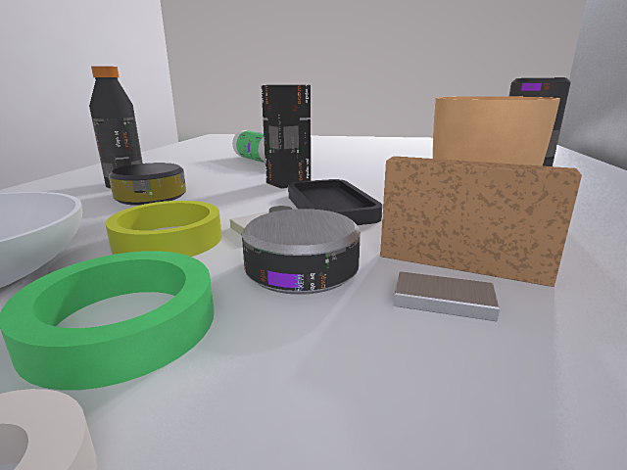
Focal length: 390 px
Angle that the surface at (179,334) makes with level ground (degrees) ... 90°
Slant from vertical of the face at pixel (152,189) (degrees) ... 0°
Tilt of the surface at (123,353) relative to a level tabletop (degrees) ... 90°
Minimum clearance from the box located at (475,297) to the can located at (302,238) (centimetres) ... 2.9 centimeters
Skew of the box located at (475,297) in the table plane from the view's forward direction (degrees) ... 73°
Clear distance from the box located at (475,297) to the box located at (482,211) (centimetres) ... 2.9 centimeters
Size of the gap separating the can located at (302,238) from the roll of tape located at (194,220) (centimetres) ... 4.5 centimeters
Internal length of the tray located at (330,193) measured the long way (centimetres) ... 12.0 centimeters
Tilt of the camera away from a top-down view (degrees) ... 69°
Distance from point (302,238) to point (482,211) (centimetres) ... 12.5 centimeters
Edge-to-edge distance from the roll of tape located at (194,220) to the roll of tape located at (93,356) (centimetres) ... 3.3 centimeters
